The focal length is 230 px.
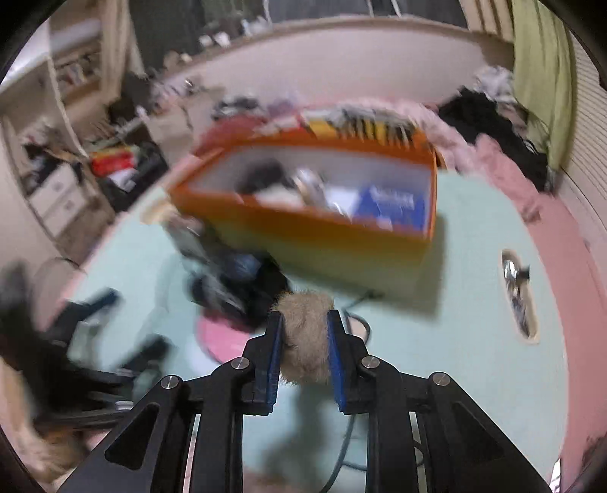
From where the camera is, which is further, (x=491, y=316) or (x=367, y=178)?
(x=367, y=178)

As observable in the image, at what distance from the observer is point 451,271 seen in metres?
0.18

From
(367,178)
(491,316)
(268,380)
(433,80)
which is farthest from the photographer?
(433,80)

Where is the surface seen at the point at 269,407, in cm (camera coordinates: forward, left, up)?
(6.4, 1.1, -4.8)

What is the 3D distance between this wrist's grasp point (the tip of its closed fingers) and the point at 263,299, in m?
0.04

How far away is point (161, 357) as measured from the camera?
15.6 cm

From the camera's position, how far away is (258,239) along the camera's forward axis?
0.19 metres

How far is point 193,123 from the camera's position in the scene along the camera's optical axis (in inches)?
44.17

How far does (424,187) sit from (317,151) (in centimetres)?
11.8

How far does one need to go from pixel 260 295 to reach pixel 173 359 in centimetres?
9.7

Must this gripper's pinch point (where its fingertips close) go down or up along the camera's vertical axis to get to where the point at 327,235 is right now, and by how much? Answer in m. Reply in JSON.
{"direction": "up", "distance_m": 0.051}

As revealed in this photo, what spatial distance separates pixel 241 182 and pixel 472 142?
84.0 cm

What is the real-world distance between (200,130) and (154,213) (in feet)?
3.93

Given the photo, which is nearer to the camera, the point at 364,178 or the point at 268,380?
the point at 268,380

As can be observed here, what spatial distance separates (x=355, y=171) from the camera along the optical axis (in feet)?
0.74

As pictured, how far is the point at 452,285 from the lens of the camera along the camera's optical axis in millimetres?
167

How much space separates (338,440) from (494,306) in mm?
161

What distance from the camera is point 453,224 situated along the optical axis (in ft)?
0.69

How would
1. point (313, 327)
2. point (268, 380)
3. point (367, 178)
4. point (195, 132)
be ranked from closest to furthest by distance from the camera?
point (268, 380), point (313, 327), point (367, 178), point (195, 132)

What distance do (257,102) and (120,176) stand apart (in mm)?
1068

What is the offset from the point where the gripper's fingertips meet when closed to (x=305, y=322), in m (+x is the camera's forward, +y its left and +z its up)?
(-0.014, 0.000, 0.004)

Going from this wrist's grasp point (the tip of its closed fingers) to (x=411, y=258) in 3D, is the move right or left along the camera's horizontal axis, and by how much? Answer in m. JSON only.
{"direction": "right", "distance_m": 0.064}

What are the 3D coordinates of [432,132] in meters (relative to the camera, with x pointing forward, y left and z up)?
(0.507, -0.360, 0.348)

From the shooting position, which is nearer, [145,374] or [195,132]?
[145,374]

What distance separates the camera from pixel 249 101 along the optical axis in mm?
1209

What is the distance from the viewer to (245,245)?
0.20 m

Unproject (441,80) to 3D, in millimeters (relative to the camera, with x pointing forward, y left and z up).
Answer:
(827, -760, 977)
